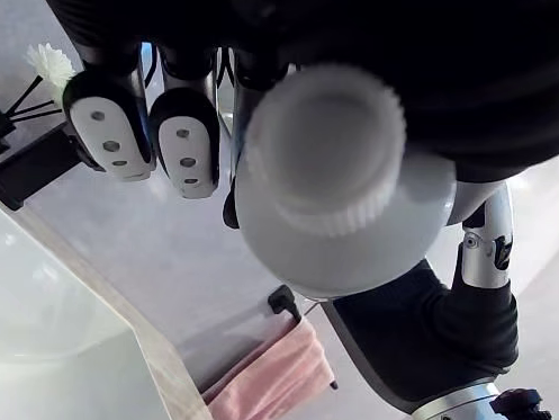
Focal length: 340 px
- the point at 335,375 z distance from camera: 805 millimetres.
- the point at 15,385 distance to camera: 322 millimetres.
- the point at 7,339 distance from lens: 313 millimetres.
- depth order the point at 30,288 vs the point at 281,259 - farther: The point at 30,288.
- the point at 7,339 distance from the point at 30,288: 50 millimetres.
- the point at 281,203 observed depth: 70 millimetres.
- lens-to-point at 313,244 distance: 76 millimetres.
